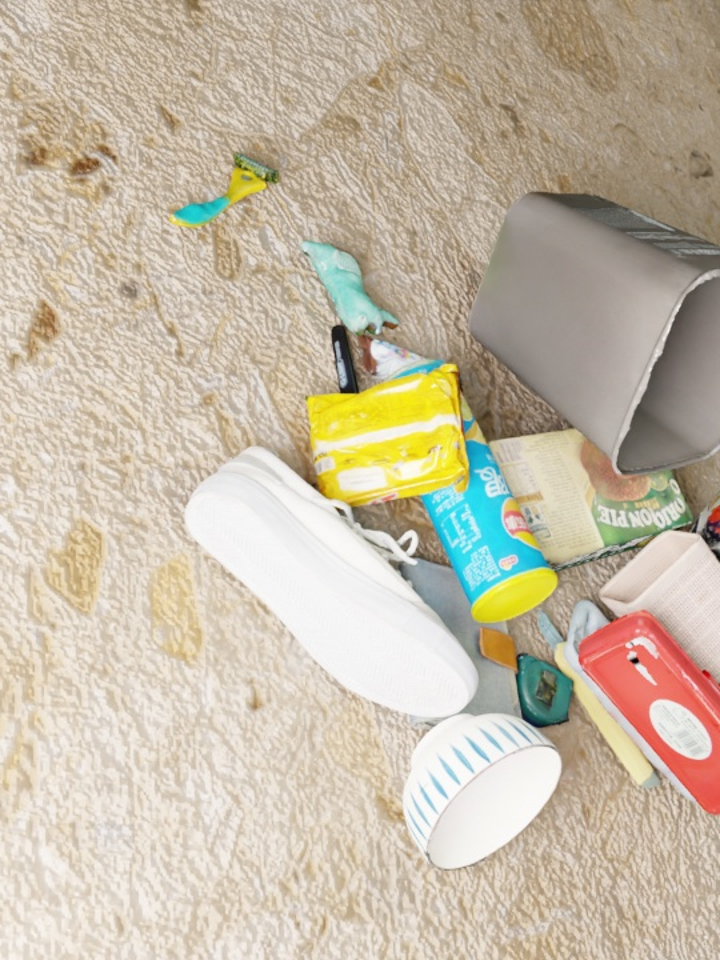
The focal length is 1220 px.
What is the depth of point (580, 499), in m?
1.067
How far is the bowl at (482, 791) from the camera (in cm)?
85.5
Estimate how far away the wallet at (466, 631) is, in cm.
94.7
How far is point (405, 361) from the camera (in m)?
1.040
